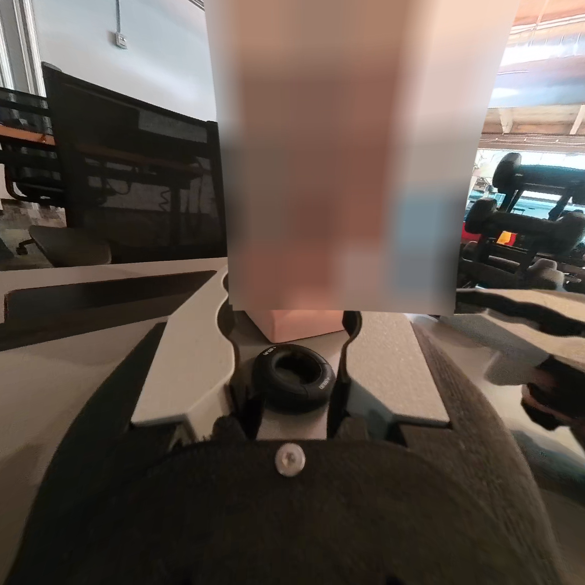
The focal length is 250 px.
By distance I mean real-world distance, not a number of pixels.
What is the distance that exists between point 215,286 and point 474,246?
519 millimetres

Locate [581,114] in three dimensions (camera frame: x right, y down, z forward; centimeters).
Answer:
(530.1, -326.9, 449.7)

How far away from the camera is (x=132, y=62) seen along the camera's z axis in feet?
10.492

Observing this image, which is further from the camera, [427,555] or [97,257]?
[97,257]

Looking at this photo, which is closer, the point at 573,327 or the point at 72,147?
the point at 573,327

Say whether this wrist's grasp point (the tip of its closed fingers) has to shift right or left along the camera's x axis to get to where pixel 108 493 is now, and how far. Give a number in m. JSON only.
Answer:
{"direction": "left", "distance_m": 0.037}

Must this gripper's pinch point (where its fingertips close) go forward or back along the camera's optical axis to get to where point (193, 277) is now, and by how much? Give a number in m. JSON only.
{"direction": "forward", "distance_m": 0.251}

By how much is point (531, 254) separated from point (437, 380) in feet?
1.658

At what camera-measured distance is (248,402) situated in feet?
0.650

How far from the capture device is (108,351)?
0.221m

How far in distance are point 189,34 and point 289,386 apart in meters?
5.217

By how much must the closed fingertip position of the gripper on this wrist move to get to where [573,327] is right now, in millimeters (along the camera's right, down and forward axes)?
(212, 42, 34)

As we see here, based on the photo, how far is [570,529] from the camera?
0.518ft

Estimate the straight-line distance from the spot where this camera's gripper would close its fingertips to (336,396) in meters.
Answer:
0.131

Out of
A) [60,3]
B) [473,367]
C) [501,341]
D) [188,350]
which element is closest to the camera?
[188,350]

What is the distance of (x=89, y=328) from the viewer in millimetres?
243

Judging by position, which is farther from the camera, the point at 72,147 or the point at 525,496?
the point at 72,147

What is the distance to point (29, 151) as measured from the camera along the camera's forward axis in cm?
131.7

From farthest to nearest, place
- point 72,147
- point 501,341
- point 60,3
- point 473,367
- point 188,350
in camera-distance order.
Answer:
point 60,3, point 72,147, point 473,367, point 501,341, point 188,350

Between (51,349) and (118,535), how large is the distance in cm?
24.6

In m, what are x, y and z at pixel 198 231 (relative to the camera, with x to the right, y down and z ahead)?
(-0.326, -0.214, 0.854)

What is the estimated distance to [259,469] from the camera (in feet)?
0.159

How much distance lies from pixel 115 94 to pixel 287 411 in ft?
2.841

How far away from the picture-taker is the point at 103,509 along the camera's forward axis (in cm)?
4.6

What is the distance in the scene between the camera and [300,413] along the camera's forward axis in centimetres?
20.0

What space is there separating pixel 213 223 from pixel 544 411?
35.98 inches

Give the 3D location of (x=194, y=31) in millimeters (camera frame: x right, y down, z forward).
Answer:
(-1411, -3748, 3525)
